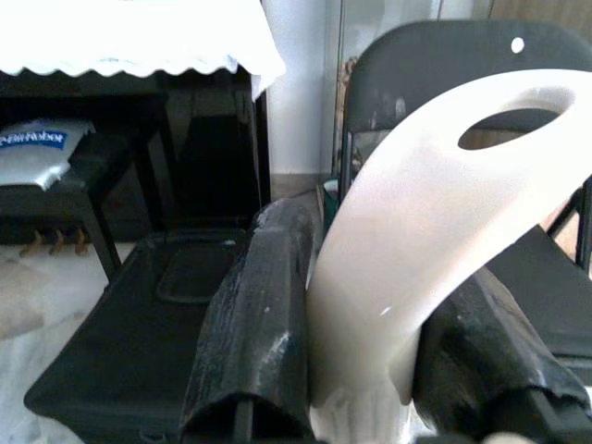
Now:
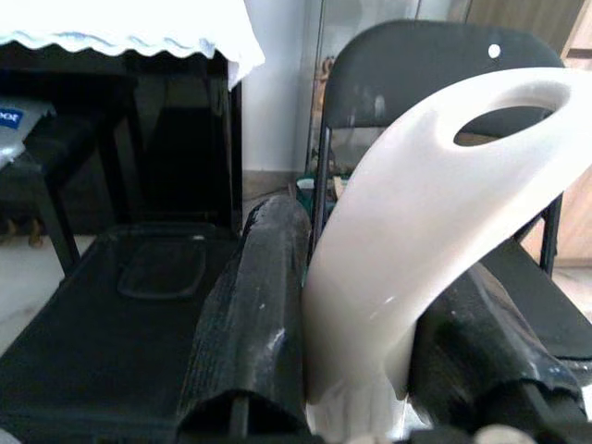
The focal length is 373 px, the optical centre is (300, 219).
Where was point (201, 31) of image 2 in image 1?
[224, 47]
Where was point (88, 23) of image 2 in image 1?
[121, 48]
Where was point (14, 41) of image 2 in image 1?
[57, 70]
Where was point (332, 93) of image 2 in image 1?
[352, 98]
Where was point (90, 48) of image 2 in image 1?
[122, 71]
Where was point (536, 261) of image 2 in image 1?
[572, 257]
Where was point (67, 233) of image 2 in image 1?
[109, 242]
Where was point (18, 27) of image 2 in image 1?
[61, 58]
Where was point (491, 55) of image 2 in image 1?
[514, 50]
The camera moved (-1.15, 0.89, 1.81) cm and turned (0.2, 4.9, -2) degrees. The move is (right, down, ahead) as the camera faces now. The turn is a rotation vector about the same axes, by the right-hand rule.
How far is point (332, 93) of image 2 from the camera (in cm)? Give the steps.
In image 1: (352, 98)
Lens distortion: small
Without the rotation = (352, 98) rotated by (-0.2, -4.9, 2) degrees = (324, 102)
Parallax in y = 102 − 93 = 9 px, too small to triangulate
Estimated depth ≈ 60.1 cm
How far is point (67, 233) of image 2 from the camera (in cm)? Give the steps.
In image 1: (109, 242)
Lens distortion: small
Without the rotation = (109, 242) rotated by (-0.2, -4.9, 2) degrees = (66, 237)
Parallax in y = 237 − 233 = 4 px, too small to triangulate
Estimated depth ≈ 81.1 cm
